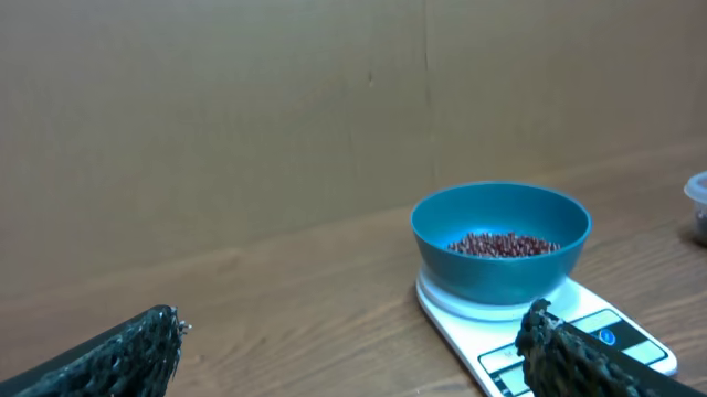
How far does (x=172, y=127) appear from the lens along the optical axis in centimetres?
53.8

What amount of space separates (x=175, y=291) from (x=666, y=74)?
1.000 metres

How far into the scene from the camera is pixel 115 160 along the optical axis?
21.03 inches

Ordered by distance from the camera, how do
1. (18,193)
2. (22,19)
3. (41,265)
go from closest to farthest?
1. (22,19)
2. (18,193)
3. (41,265)

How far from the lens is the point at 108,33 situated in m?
0.482

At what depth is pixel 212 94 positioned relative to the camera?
0.536 m

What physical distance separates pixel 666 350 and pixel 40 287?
2.659 feet

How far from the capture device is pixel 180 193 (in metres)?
0.574

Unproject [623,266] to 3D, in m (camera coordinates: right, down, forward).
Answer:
(0.316, 0.078, 0.417)

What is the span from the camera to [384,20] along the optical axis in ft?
1.834

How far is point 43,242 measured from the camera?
1.799ft

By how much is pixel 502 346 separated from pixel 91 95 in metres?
0.601

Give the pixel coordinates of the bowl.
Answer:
[498, 259]

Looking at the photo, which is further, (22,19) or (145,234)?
(145,234)

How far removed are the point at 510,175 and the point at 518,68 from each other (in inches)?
8.02

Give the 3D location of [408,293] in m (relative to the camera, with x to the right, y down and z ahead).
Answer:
(0.064, 0.113, 0.431)

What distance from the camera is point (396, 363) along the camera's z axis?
339 mm

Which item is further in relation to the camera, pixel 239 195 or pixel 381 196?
pixel 381 196
